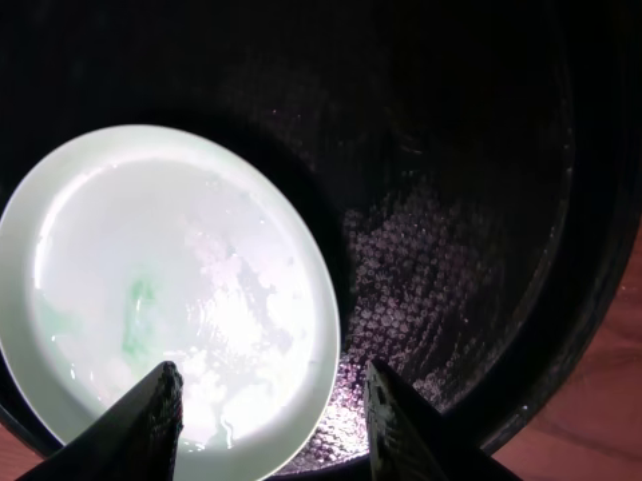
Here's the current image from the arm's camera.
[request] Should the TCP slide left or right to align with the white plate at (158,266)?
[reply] Left.
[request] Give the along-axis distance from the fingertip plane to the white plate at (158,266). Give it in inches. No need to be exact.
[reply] 5 inches.
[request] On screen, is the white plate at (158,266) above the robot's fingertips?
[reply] Yes.
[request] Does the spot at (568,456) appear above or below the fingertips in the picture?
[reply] Below.
